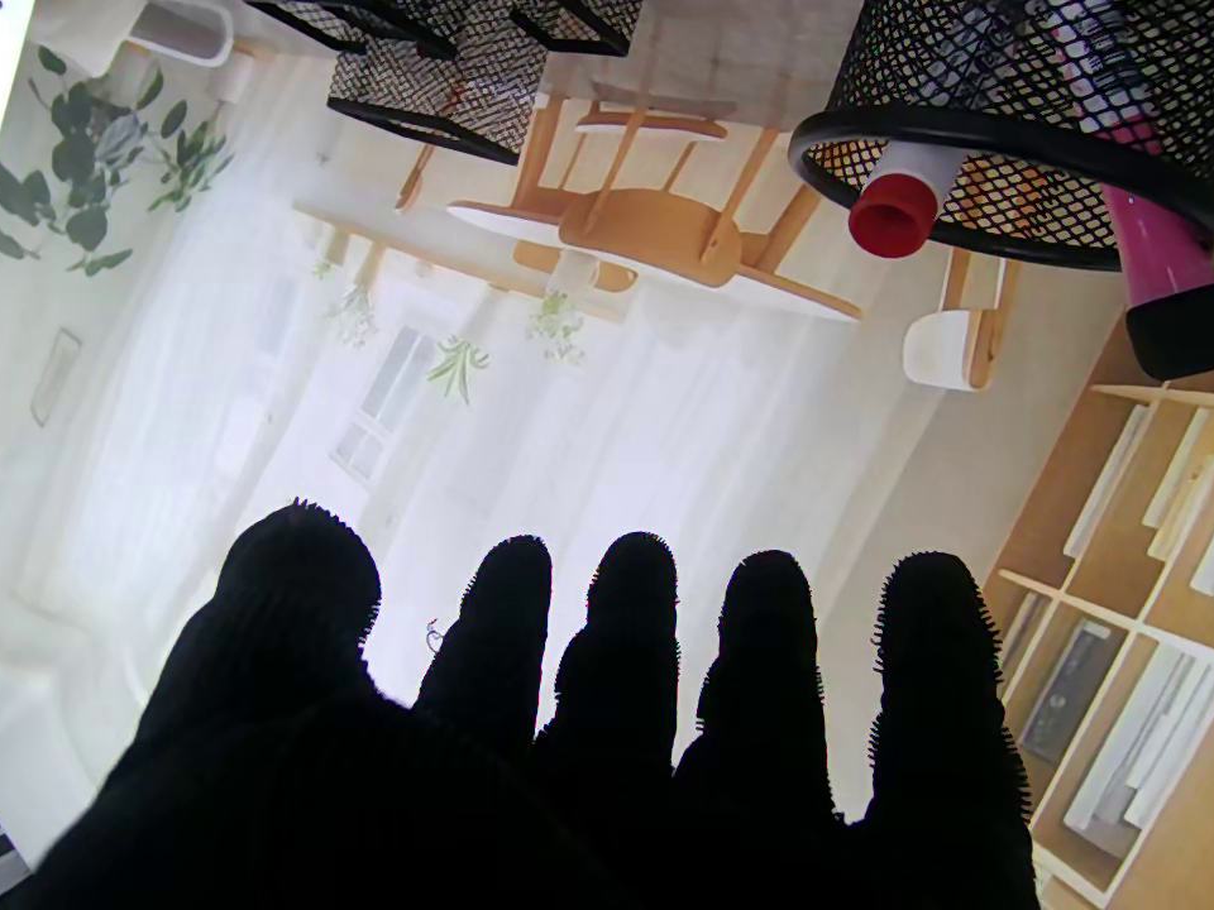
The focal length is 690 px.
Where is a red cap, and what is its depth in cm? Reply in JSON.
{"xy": [897, 210], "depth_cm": 12.4}
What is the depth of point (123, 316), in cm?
93.6
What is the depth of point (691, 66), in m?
0.43
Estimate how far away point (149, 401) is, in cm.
87.6
